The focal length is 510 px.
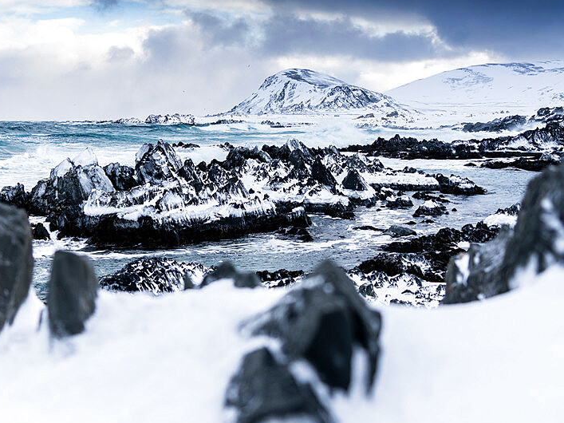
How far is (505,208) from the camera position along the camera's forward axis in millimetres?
23829

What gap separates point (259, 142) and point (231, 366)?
5847 centimetres

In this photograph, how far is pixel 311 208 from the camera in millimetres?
23629

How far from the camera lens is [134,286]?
9.71 m

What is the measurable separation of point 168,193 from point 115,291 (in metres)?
9.95

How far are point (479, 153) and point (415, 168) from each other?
16.9 m

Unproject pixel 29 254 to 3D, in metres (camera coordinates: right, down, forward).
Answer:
(-2.72, 0.46, 5.29)

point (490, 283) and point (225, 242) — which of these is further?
point (225, 242)

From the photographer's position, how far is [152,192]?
19490 millimetres

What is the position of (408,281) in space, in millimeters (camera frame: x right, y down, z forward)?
(2823, 1575, 11569)

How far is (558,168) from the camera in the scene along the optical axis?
508 centimetres

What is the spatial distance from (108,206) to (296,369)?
671 inches

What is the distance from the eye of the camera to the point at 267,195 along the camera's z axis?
22183 mm

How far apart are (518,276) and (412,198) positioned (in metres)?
23.0

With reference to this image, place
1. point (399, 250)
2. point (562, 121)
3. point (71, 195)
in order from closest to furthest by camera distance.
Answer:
1. point (399, 250)
2. point (71, 195)
3. point (562, 121)

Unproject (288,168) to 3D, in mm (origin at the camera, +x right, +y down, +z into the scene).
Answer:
(331, -2325, 27894)

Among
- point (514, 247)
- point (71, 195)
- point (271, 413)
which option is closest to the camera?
point (271, 413)

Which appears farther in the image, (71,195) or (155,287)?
(71,195)

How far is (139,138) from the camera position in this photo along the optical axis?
61.9 meters

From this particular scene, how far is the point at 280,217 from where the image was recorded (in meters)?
20.8

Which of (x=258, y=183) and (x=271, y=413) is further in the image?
(x=258, y=183)

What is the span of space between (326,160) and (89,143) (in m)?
34.0

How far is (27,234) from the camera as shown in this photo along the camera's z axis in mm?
5159
